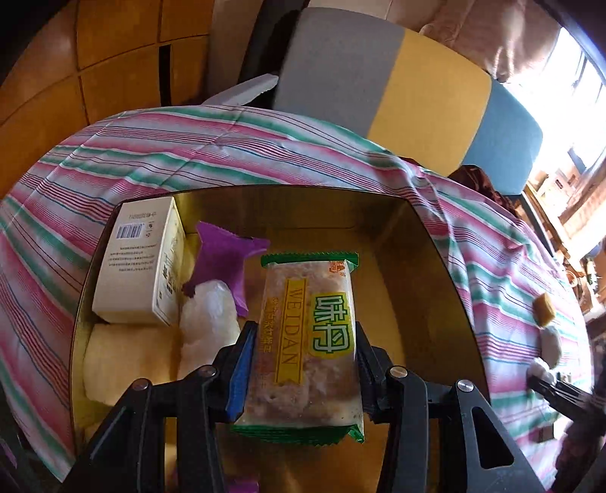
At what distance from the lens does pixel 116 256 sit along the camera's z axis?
124mm

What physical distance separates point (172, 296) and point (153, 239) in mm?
43

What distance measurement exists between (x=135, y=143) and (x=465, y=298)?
0.523 meters

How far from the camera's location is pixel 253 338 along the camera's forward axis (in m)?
0.101

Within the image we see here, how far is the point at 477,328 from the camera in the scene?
0.206 m

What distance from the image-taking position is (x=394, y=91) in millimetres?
588

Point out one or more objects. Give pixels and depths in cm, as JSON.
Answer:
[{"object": "gold box", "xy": [428, 266], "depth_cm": 18.5}, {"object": "snack packet", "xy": [309, 341], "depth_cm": 9.8}]

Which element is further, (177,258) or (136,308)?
(177,258)

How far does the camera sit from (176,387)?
0.069 m

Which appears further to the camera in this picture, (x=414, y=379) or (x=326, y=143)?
(x=326, y=143)

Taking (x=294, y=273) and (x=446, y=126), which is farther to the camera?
(x=446, y=126)

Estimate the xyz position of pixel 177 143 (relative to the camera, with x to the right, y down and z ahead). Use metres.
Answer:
(-0.190, -0.188, 0.285)

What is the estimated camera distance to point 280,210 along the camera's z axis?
0.205m

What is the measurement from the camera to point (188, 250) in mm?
192

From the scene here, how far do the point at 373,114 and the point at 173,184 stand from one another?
29.14 inches

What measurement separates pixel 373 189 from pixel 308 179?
91 mm

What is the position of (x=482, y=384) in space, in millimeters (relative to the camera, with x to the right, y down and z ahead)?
(136, 89, 118)

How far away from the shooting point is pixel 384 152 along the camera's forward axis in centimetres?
34.6
